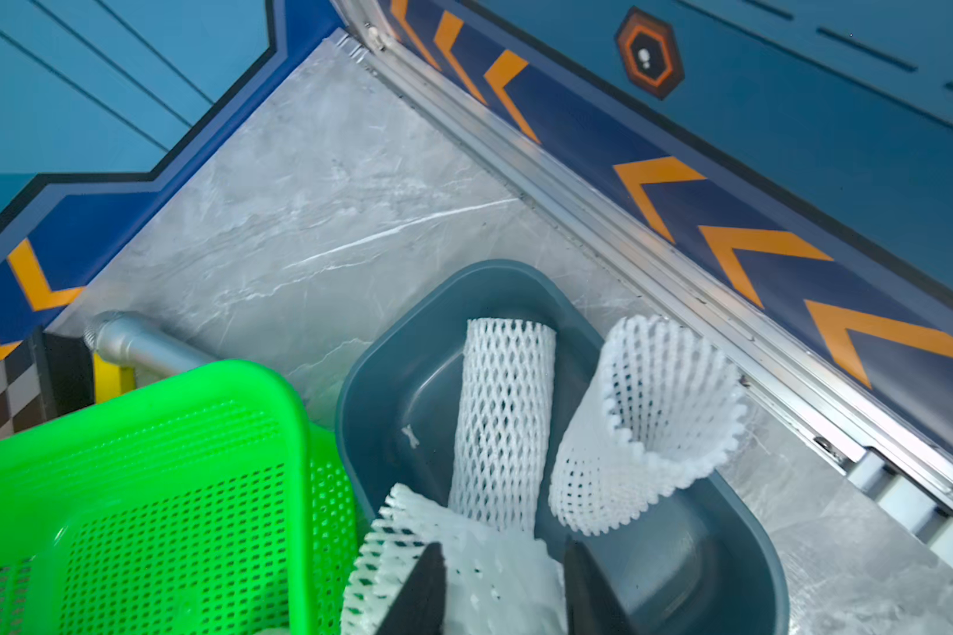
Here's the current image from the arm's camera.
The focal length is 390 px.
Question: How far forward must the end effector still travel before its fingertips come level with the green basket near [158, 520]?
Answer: 174 millimetres

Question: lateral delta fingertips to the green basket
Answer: Left by 303 millimetres

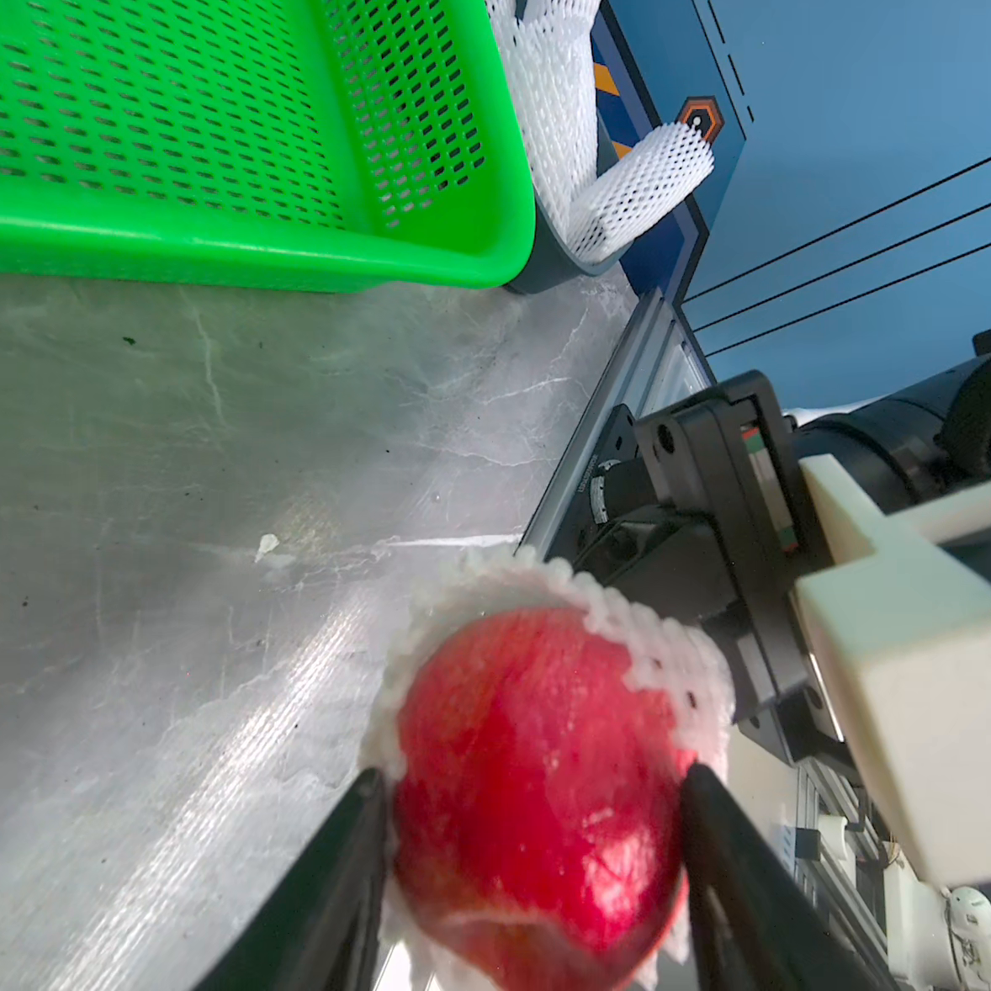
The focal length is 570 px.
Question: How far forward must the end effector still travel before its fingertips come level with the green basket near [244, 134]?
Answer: 257 millimetres

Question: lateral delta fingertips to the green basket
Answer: Left by 144 millimetres

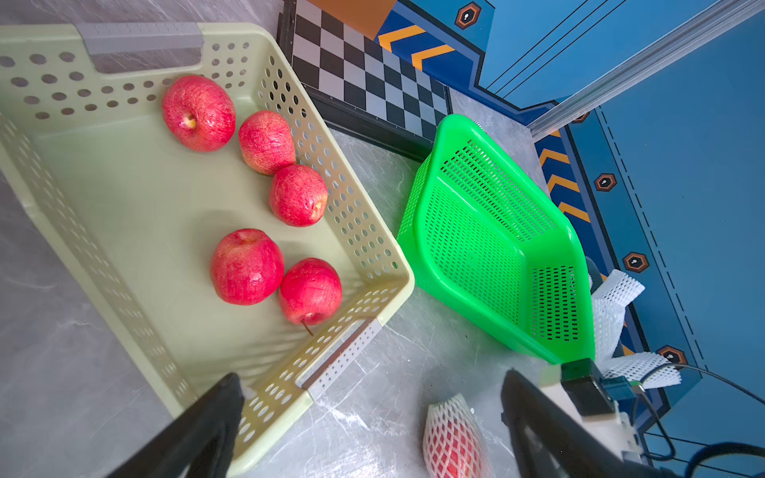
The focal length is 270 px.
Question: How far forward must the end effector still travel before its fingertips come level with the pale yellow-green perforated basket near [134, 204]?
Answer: 160 millimetres

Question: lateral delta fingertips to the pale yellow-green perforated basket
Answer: Left by 212 millimetres

